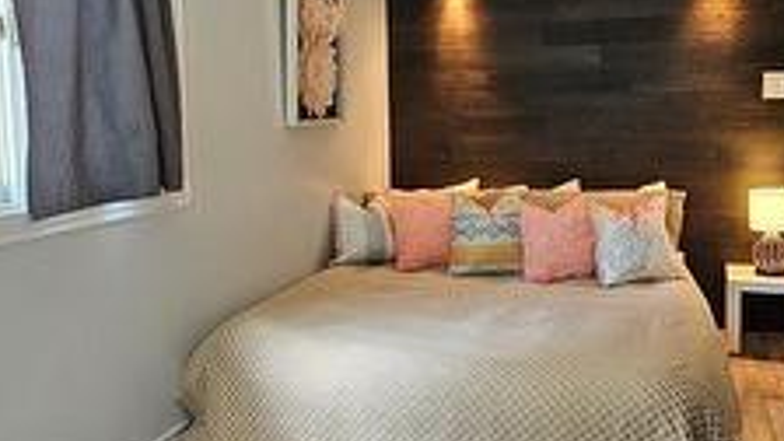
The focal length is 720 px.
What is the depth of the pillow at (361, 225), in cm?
335.7
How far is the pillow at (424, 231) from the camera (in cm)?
325.4
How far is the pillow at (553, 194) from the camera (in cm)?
328.7
